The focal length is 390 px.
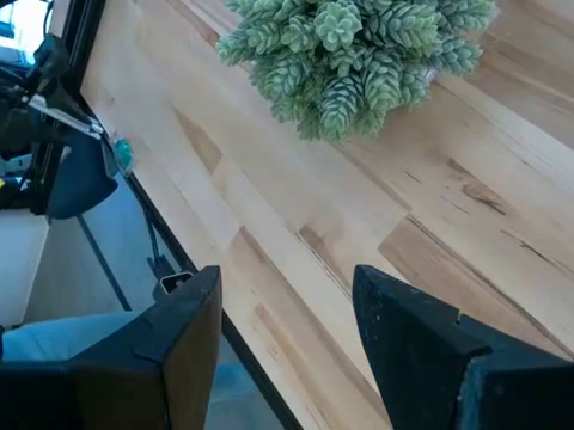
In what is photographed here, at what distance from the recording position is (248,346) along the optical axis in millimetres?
414

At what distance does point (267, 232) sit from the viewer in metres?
0.39

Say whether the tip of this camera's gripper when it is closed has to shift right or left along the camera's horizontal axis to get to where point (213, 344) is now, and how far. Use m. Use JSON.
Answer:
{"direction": "left", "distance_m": 0.019}

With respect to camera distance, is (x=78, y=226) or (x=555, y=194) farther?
(x=78, y=226)

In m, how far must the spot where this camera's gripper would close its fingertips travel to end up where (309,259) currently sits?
0.25

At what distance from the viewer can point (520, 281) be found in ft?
0.85

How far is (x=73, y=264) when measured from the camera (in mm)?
2707

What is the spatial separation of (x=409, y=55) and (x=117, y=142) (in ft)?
1.53

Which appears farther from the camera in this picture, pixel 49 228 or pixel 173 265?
pixel 49 228

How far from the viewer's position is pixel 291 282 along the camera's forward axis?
1.223 feet

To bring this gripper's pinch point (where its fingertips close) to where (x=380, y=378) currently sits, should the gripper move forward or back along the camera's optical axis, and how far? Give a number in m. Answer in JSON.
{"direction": "back", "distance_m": 0.020}

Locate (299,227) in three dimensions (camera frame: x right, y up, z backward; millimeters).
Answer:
(11, -12, -363)

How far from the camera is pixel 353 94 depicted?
207 mm

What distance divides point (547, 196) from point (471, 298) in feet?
0.27

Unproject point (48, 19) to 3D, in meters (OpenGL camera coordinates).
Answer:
(-0.434, 0.356, -0.665)

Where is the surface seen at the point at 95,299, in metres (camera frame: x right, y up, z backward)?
(-1.301, -0.572, -2.514)

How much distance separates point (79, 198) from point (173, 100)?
101.0 cm

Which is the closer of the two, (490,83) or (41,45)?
(490,83)

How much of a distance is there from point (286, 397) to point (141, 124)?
1.269ft

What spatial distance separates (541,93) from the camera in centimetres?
24.7

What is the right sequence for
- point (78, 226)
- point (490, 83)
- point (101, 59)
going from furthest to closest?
point (78, 226) > point (101, 59) > point (490, 83)

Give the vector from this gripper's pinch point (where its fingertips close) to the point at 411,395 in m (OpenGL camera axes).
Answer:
(0.023, -0.016, 0.033)

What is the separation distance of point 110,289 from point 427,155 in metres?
2.47

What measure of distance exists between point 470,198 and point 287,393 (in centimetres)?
25.1

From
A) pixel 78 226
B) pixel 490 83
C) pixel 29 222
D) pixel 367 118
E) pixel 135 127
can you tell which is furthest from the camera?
pixel 29 222

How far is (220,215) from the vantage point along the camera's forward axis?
1.404 ft

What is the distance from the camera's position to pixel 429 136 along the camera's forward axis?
288mm
